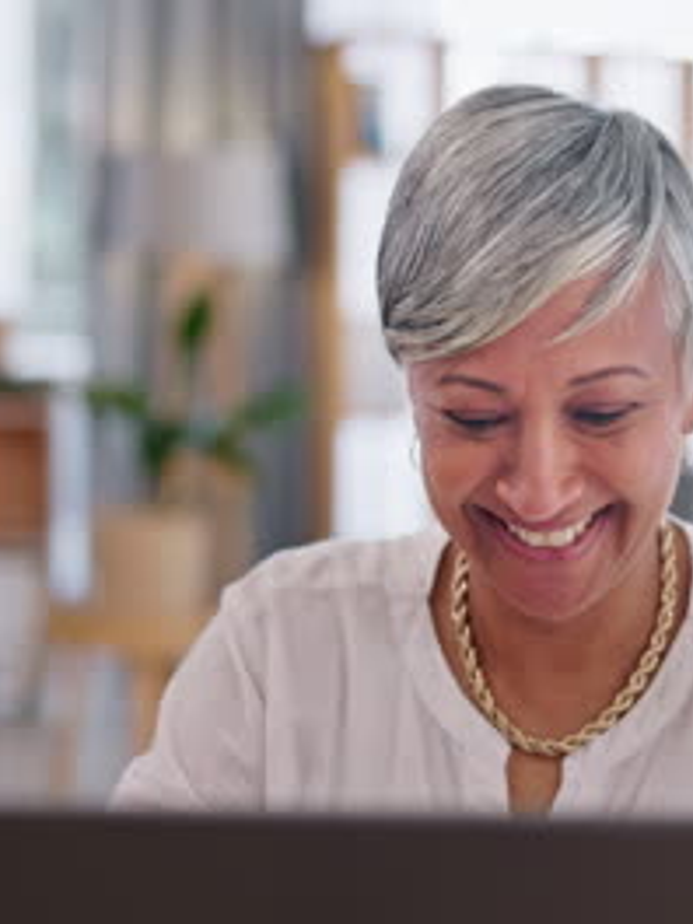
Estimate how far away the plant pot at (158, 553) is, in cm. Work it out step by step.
Edge pixels: (92, 559), (211, 559)
Physical span ≈ 25.2 cm
Apparent span = 211 - 92 = 119 px
Focal length ≈ 2180 px
Distance = focal length · physical span / apparent span = 2180 · 25.2 / 119 = 461.6 cm
